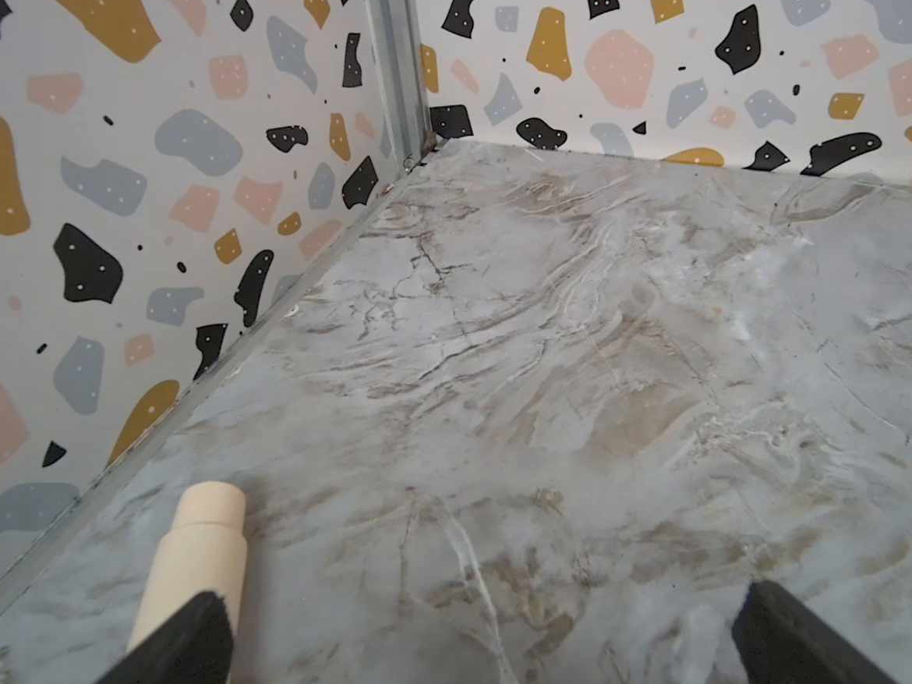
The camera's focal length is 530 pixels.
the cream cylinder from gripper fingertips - 13.7 centimeters
